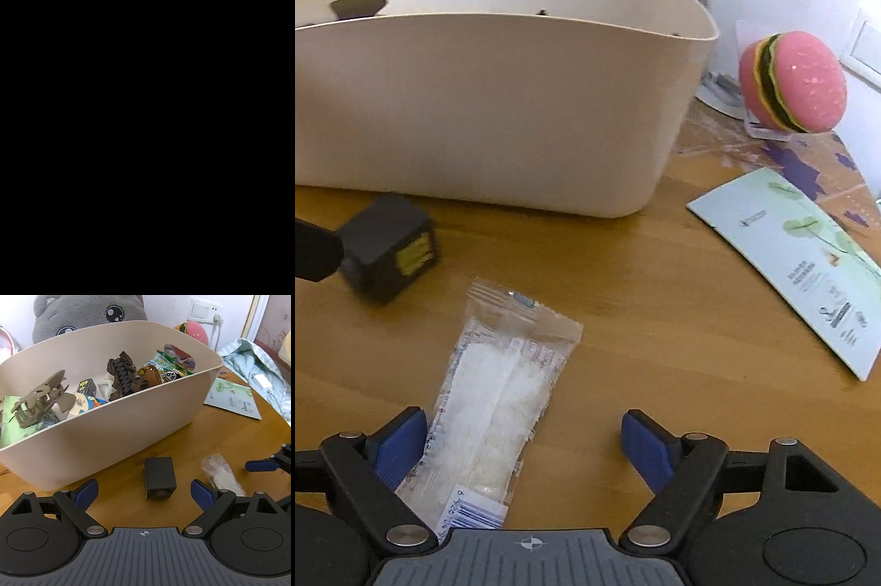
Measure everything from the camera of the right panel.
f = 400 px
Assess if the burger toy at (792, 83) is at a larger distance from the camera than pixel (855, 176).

no

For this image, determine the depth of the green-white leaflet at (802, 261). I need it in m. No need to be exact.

It's 0.25 m away.

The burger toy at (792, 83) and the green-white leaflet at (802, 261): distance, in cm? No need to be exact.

About 14 cm.

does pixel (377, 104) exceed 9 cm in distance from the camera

yes

